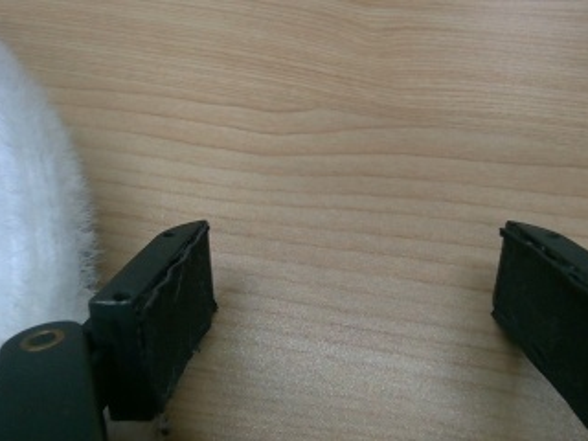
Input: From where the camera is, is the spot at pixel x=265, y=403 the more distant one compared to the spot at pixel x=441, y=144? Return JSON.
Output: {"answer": false}
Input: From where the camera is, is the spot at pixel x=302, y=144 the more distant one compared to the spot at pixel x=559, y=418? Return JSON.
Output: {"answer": true}
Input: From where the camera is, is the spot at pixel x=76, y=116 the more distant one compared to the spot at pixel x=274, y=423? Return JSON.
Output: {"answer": true}
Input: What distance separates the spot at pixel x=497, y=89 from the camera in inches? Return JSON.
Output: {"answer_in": 5.3}
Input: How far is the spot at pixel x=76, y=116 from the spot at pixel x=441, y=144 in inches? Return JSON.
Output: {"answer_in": 4.8}
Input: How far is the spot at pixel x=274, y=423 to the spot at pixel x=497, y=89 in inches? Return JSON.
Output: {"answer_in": 5.0}
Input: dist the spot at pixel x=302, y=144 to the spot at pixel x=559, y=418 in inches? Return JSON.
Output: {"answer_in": 3.9}
